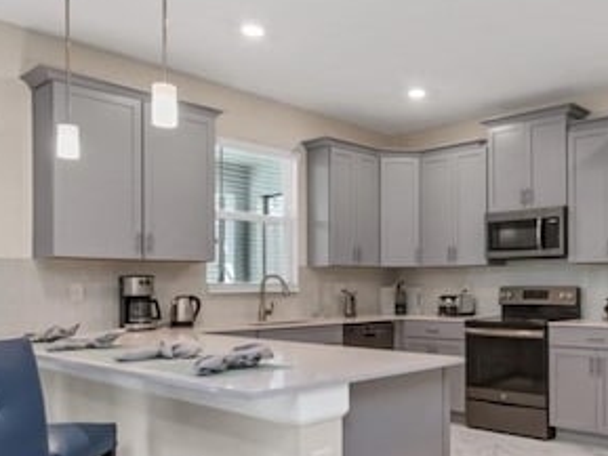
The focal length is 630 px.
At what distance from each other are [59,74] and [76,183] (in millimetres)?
635

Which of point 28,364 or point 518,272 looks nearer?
point 28,364

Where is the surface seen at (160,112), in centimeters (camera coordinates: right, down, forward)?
(-54, -46, 271)

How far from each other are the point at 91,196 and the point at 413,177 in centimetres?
292

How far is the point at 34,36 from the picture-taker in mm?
4326

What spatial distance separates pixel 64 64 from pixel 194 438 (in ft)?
9.84

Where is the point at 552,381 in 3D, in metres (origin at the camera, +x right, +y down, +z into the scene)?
(1.86, 1.15, 4.37)

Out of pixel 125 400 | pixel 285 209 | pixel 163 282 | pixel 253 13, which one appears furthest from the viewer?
pixel 285 209

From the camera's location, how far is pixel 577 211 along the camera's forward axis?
464 centimetres

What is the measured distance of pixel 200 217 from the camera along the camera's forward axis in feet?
15.4

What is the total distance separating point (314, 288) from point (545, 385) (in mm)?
2243

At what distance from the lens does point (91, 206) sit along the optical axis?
4170 mm

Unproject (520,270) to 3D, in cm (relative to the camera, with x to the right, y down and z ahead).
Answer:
(194, 37, 532)

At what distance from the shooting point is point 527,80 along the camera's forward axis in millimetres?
4712

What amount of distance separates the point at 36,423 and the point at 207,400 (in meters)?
0.48

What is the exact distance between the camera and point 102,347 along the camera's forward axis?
3084 mm

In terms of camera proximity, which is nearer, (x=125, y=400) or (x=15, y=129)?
(x=125, y=400)

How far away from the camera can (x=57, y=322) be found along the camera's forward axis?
4.28 metres

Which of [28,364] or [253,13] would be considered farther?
[253,13]

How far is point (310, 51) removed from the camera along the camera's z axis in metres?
4.35

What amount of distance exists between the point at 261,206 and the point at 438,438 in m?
3.41

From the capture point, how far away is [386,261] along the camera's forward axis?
19.3 ft

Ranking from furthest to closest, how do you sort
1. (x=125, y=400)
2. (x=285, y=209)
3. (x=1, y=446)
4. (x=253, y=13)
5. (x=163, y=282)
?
1. (x=285, y=209)
2. (x=163, y=282)
3. (x=253, y=13)
4. (x=125, y=400)
5. (x=1, y=446)
